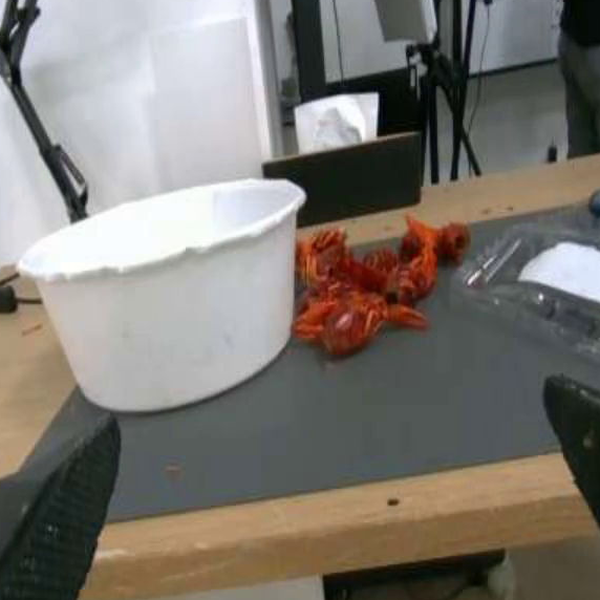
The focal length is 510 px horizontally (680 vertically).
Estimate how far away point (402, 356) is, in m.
0.377
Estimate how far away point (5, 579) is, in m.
0.073
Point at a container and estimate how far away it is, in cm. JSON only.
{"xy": [166, 291], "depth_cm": 32.5}
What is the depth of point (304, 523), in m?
0.254
